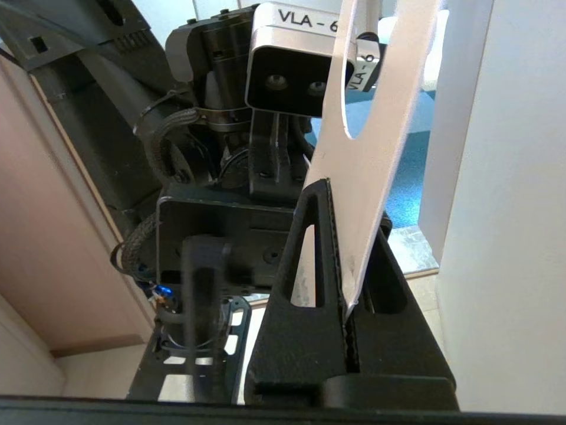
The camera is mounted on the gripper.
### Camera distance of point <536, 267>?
approx. 21.0 inches

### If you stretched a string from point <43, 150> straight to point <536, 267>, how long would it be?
approx. 33.6 inches

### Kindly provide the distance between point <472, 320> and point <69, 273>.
approx. 37.5 inches

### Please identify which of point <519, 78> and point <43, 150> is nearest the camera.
point <519, 78>

